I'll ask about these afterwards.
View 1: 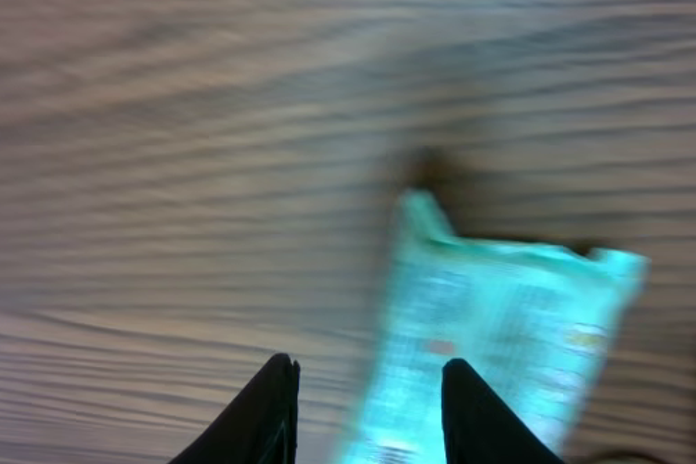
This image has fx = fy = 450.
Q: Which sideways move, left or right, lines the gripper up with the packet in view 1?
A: right
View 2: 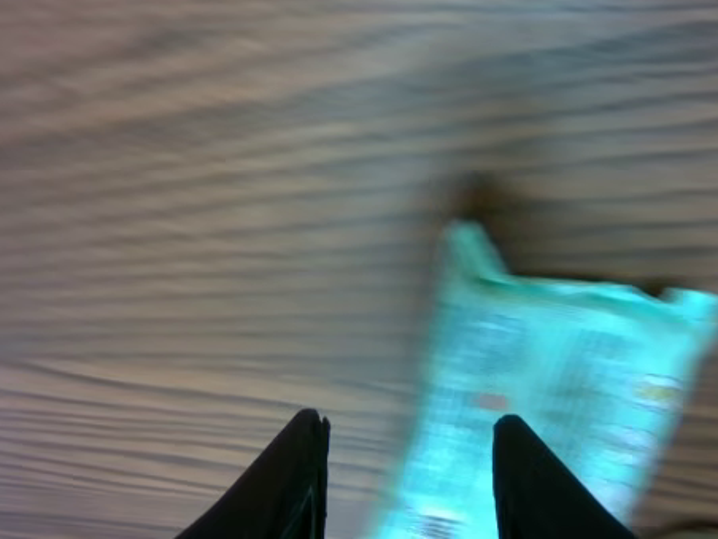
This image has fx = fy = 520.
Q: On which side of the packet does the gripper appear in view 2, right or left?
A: left
